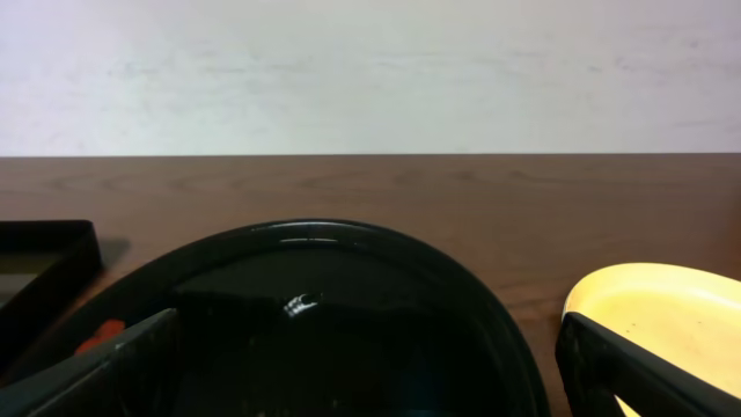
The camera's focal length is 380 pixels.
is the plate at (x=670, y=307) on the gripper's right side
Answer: Yes.
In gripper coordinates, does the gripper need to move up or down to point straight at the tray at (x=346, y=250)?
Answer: Down.
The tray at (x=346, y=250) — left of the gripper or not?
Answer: Yes.
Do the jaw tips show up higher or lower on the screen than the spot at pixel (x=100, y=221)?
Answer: Lower.
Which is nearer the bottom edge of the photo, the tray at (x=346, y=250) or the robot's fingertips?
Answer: The robot's fingertips.
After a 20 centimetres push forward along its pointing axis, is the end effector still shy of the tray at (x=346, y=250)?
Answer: Yes.
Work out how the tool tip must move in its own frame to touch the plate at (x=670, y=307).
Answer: Right by 25.0 centimetres, down by 13.2 centimetres, forward by 17.5 centimetres.
